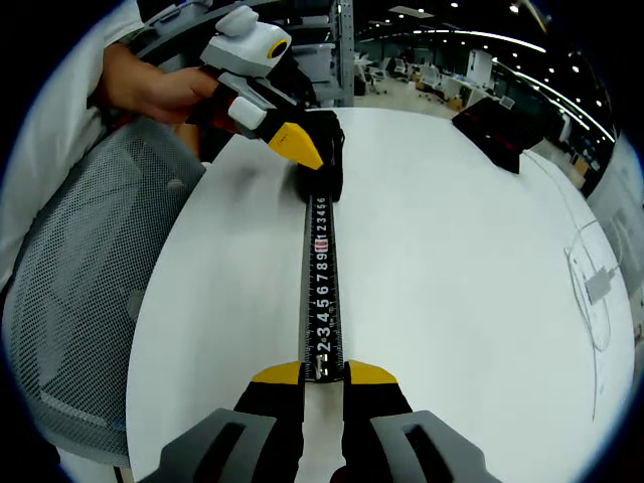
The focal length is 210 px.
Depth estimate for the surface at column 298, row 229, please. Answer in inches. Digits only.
8.0
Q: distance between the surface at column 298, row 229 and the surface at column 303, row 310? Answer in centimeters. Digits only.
8.1
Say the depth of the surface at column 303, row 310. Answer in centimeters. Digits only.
15.7
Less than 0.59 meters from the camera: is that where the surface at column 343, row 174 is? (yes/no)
Yes
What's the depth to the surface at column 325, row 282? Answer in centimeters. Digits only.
14.2
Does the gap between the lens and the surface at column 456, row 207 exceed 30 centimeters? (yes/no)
No
